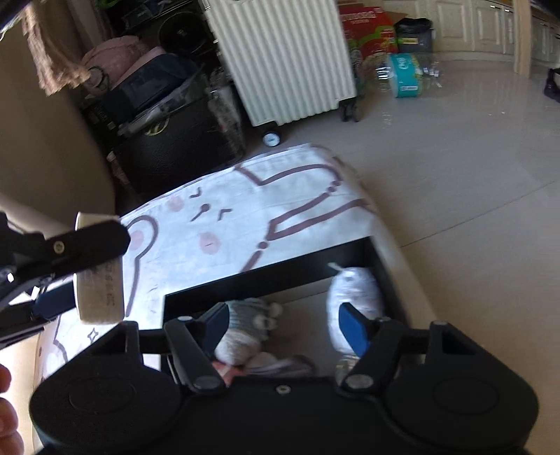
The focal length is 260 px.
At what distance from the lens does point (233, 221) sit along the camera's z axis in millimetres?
367

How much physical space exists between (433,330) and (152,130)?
2.577 feet

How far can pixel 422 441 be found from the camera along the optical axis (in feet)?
0.112

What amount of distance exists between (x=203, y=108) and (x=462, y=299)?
0.752 metres

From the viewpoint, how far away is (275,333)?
0.246m

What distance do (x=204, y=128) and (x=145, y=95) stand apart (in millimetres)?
257

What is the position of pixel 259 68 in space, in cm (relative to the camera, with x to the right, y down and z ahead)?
(-7.1, -48.3, 60.4)

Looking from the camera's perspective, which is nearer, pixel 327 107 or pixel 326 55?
pixel 326 55

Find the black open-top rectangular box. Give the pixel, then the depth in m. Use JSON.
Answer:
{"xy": [265, 276], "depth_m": 0.227}

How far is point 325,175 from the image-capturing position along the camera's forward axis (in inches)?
14.55

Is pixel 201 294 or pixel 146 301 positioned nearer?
pixel 201 294

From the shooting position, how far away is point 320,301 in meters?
0.253

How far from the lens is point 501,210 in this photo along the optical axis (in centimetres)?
42.7

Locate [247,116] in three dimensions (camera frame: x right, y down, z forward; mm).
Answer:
(-126, -422, 791)

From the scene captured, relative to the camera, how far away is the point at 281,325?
24.9 cm

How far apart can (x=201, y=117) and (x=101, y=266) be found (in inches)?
26.56

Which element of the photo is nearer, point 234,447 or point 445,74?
point 234,447

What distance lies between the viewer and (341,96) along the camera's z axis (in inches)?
27.41
